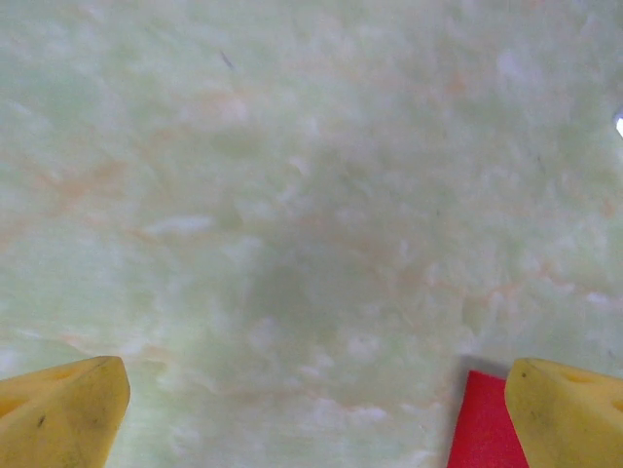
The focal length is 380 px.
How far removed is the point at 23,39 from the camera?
0.576 feet

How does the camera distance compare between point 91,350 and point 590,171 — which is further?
point 590,171

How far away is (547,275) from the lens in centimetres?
21.6

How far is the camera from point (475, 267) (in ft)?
0.677

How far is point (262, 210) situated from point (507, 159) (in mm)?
148

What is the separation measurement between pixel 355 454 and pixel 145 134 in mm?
179

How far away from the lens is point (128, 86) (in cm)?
18.3

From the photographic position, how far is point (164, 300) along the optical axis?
0.554ft

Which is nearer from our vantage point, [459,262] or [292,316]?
[292,316]

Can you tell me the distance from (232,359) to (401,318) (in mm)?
84

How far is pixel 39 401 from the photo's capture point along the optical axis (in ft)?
0.224

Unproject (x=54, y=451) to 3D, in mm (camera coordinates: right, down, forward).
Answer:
(-48, 41, 71)

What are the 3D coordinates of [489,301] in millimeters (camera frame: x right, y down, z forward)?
(96, 37, 205)

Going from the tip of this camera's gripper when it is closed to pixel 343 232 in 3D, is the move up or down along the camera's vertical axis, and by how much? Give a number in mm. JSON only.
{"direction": "up", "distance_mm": 30}

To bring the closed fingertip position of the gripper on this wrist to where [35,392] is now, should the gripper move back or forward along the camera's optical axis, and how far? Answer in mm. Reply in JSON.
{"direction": "back", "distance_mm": 24}

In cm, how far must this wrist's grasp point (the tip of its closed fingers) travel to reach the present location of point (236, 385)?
9.0

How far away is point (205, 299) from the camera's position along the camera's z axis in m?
0.173

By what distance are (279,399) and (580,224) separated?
20.1cm

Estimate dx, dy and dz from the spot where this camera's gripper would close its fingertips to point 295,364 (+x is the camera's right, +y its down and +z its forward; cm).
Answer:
(-0.9, 3.0, 8.1)

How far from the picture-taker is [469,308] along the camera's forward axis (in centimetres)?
20.1

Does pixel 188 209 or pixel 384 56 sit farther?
pixel 384 56

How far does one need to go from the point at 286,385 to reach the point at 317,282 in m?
0.049

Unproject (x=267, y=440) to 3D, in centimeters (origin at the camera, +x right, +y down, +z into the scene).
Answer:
(-2.0, 9.1, 16.8)

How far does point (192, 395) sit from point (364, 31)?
21.0 centimetres

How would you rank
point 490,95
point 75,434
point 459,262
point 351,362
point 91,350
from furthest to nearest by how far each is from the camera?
1. point 490,95
2. point 459,262
3. point 351,362
4. point 91,350
5. point 75,434

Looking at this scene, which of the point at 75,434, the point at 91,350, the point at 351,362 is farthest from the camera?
the point at 351,362

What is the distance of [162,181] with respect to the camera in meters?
0.178
